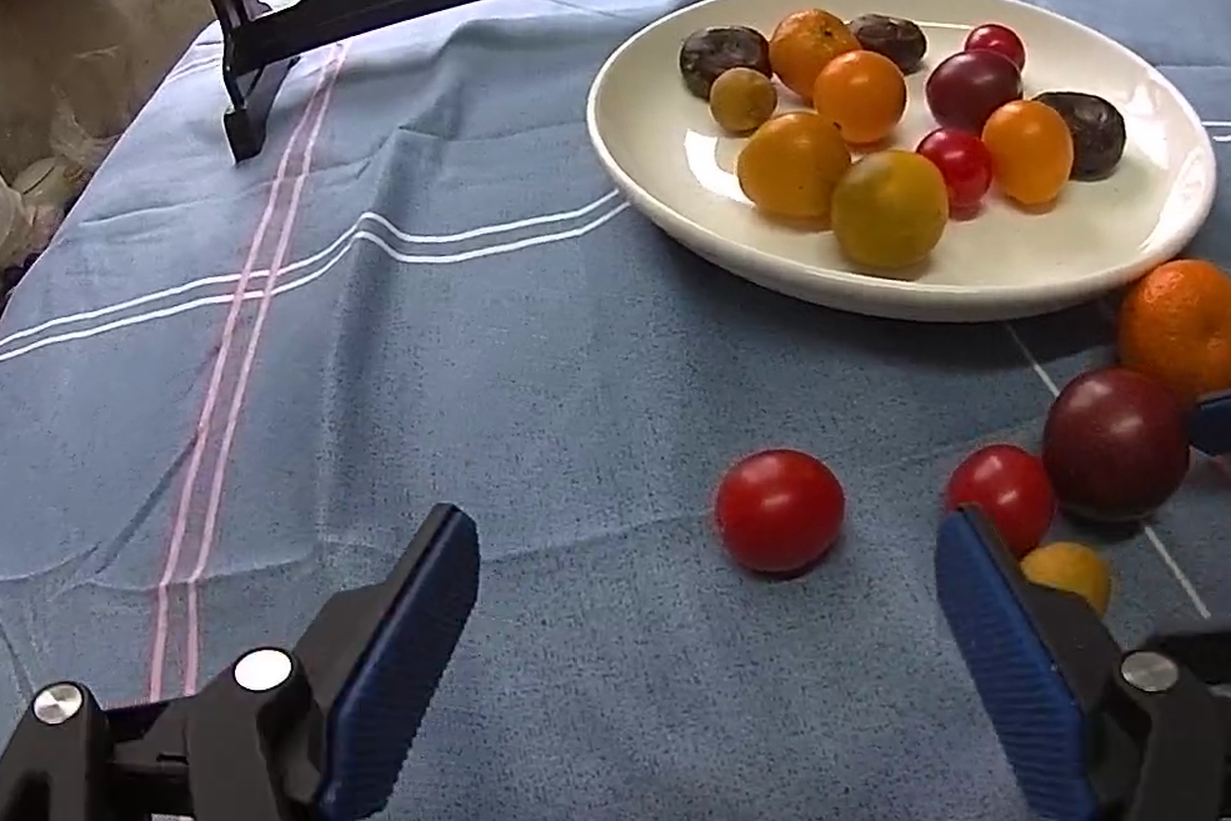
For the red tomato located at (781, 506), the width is 31 millimetres.
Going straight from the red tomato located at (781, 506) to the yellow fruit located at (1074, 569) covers 69 millimetres.
